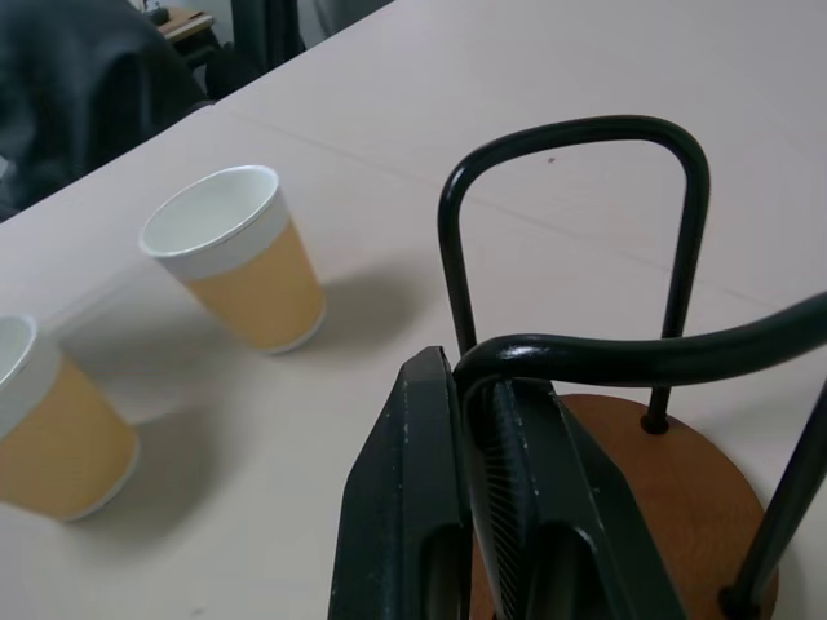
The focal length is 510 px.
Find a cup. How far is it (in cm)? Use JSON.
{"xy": [225, 235], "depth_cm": 24.0}
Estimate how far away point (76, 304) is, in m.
0.41
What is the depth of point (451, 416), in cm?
6.9
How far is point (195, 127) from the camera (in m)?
0.64
